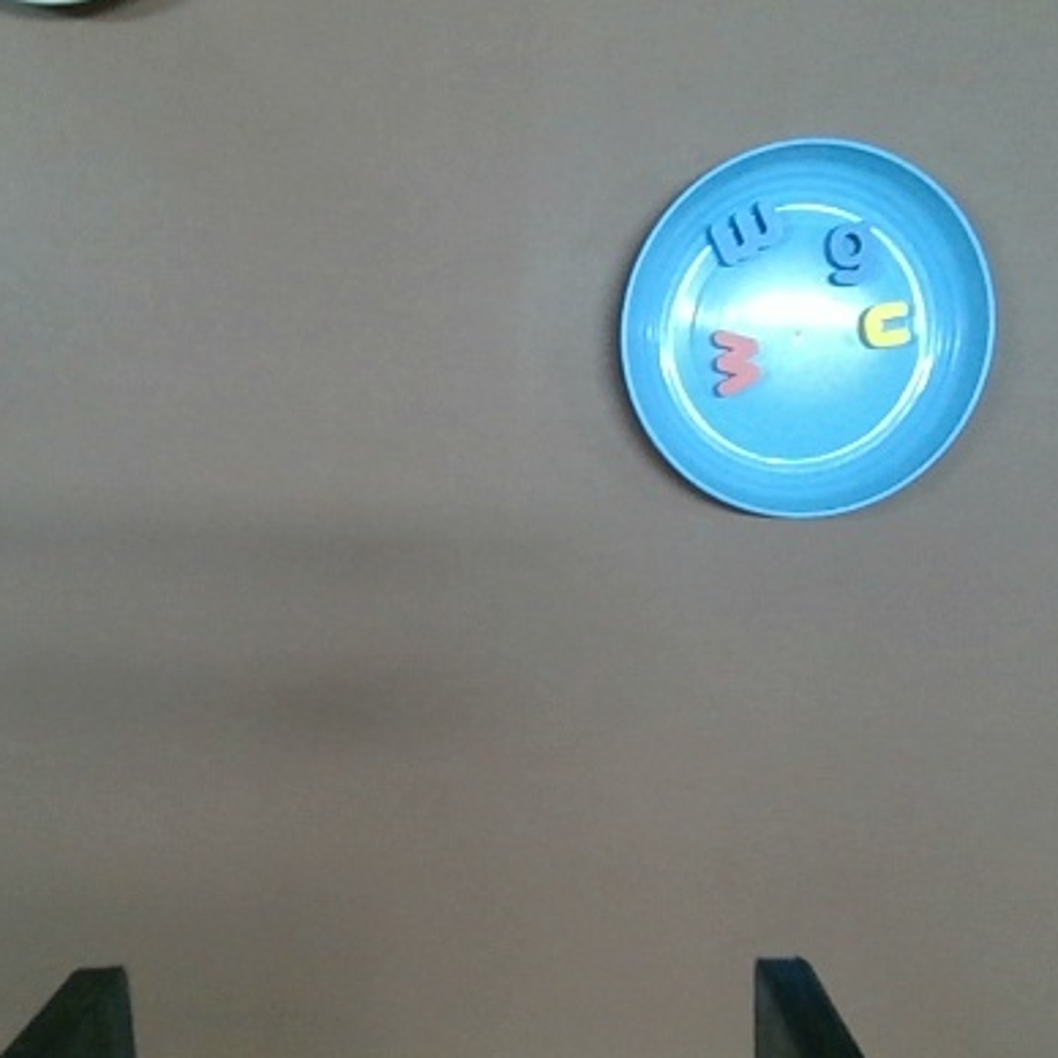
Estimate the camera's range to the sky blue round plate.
0.586 metres

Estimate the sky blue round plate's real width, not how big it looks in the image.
0.201 metres

